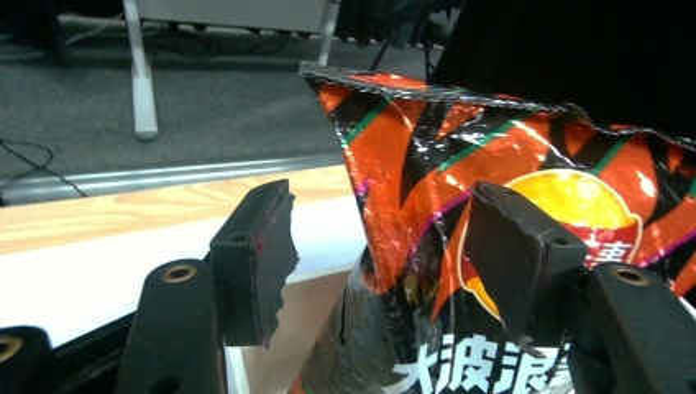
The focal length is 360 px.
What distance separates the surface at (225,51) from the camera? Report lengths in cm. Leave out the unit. 173.6
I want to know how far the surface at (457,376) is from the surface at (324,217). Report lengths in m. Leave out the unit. 0.222
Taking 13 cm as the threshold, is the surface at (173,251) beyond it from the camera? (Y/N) Y.
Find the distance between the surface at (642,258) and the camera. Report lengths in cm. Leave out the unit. 12.9
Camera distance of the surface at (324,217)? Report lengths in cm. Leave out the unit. 33.6
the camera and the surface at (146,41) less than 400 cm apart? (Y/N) Y.
